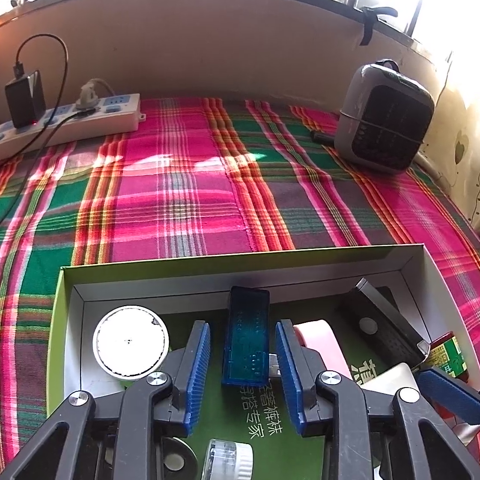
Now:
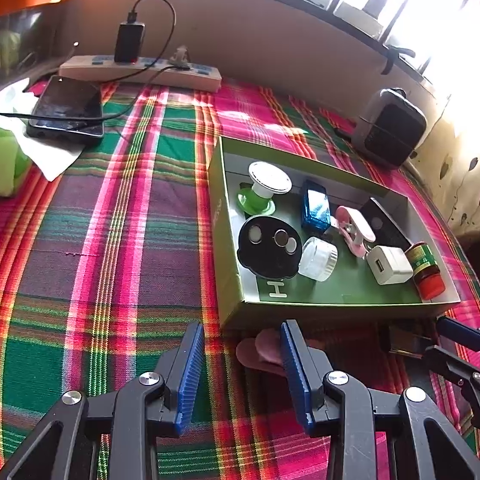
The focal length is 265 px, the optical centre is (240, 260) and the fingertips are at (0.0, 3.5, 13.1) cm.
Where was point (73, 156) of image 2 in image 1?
out of view
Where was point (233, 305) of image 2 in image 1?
out of view
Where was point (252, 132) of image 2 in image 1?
[163, 195]
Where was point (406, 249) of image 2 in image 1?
[418, 363]
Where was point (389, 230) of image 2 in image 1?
[388, 334]
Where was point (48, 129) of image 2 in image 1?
out of view
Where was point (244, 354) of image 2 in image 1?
out of view
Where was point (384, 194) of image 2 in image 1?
[385, 253]
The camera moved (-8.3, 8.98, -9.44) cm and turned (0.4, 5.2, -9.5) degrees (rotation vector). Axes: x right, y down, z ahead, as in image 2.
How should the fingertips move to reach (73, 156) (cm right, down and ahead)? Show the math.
Match in image 1: out of view, so can't triangulate
Depth ≈ 17.7 cm
Right of the camera ≈ -14.0 cm
Down from the camera ≈ -8.7 cm
From the fingertips = (right, down, depth) - fingertips = (-14.0, -8.7, 17.7) - (0.0, 3.5, 13.1) = (-14.0, -12.2, 4.6) cm
Between the fingers? no
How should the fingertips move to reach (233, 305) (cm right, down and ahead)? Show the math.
Match in image 1: out of view, so can't triangulate
Depth ≈ 12.5 cm
Right of the camera = (x - centre x) · depth / focal length = (233 - 240) · 12.5 / 265 = -0.3 cm
Down from the camera = (y - centre y) · depth / focal length = (305 - 260) · 12.5 / 265 = 2.1 cm
From the fingertips = (right, down, depth) - fingertips = (-0.3, 2.1, 12.5) - (0.0, 3.5, 13.1) = (-0.3, -1.4, -0.6) cm
Between the fingers? maybe
